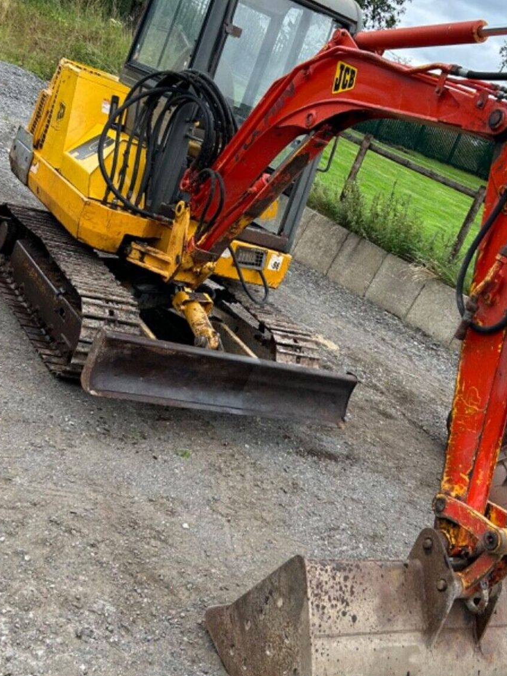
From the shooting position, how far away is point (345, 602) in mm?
3100

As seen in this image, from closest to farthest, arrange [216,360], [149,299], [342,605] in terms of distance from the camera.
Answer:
[342,605] → [216,360] → [149,299]

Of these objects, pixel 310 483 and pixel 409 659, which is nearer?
pixel 409 659

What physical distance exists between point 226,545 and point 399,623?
3.48ft

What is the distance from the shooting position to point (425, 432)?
650 cm

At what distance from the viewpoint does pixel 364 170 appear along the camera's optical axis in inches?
678

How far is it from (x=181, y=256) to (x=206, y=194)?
40 cm

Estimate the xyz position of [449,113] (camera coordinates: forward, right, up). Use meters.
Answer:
(3.54, 0.80, 0.91)

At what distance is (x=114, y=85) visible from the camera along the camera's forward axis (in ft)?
19.5

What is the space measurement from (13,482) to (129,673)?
3.74ft

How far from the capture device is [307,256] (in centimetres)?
1049

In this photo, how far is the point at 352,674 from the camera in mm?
3030

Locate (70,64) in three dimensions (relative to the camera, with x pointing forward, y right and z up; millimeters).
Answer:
(6004, -1234, 1849)

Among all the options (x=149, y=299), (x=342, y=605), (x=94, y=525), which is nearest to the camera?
(x=342, y=605)

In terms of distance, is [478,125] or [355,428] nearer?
[478,125]

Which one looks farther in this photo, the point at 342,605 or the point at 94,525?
the point at 94,525

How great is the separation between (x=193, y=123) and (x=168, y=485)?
2137mm

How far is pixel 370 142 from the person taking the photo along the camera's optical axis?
37.2 ft

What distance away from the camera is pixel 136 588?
348 centimetres

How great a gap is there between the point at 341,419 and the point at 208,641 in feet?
7.27

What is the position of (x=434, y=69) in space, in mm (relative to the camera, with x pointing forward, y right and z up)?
(3575, 746, 1103)

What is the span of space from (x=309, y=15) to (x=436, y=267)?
4.42 meters

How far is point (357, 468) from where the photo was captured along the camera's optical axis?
5.42 metres
